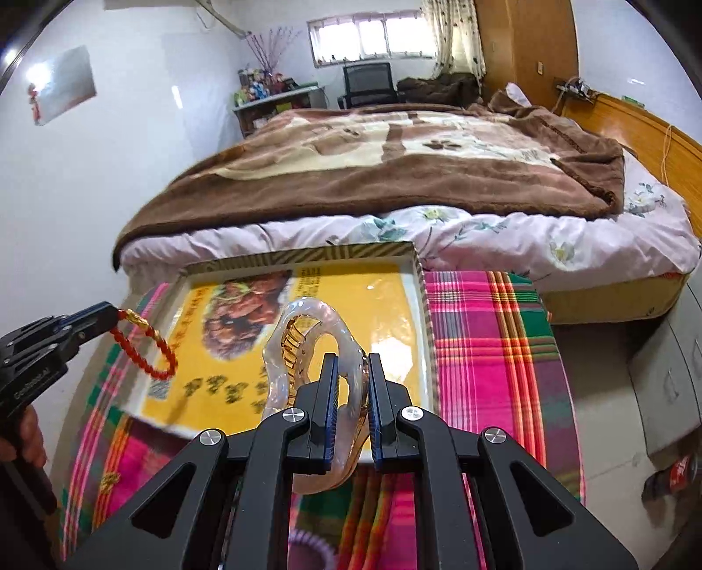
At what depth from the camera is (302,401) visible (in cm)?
8.8

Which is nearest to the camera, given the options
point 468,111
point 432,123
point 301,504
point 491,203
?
point 301,504

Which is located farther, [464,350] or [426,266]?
[426,266]

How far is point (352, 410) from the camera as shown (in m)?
0.107

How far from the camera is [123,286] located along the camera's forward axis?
1082 mm

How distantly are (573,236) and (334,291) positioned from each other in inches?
19.98

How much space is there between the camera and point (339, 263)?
32.7 cm

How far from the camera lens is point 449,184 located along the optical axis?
1.862ft

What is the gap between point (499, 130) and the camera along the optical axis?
37.57 inches

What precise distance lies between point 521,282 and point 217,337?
363 millimetres

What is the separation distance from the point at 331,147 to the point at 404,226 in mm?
538

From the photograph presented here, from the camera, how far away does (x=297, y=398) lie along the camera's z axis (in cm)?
9.0

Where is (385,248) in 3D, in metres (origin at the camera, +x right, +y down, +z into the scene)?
(0.042, -0.053, 0.307)

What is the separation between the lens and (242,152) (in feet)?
2.783

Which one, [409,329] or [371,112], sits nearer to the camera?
[409,329]

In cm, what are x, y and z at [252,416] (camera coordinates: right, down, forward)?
(-8.6, 10.9, 21.4)

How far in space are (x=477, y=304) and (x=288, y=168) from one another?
696mm
